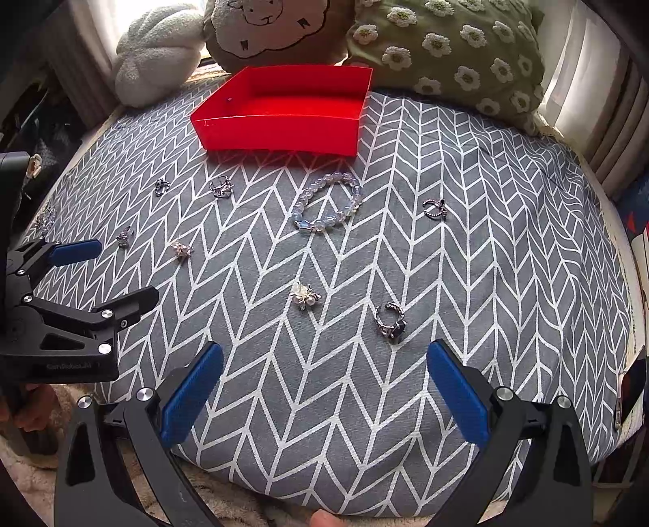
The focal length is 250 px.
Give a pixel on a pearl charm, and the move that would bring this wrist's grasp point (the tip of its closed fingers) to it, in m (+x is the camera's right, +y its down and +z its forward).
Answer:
(305,295), offset (-0.014, -0.018, 0.052)

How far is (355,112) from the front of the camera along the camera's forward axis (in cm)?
30.0

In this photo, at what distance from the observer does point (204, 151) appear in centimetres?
28.2

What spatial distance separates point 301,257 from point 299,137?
13.8 cm

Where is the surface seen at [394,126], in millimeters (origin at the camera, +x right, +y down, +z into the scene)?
(95, -192, 285)

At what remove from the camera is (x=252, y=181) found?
0.247 metres

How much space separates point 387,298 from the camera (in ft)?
0.610

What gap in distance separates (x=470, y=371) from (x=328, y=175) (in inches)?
8.34

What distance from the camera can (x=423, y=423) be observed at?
140mm

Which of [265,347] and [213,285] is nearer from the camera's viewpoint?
[265,347]

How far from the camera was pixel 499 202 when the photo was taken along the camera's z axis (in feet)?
0.740

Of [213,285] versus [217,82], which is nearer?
[213,285]

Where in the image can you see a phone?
(630, 388)

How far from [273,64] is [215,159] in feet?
0.911

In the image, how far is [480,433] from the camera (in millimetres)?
54

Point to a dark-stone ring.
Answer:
(392, 322)

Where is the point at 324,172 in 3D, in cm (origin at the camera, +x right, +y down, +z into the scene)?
(0.2, -10.1, 24.6)

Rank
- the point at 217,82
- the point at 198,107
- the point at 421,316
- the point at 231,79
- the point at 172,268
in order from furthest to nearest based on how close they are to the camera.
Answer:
the point at 217,82 → the point at 231,79 → the point at 198,107 → the point at 172,268 → the point at 421,316

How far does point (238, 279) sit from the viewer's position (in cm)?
19.8

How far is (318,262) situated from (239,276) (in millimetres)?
66
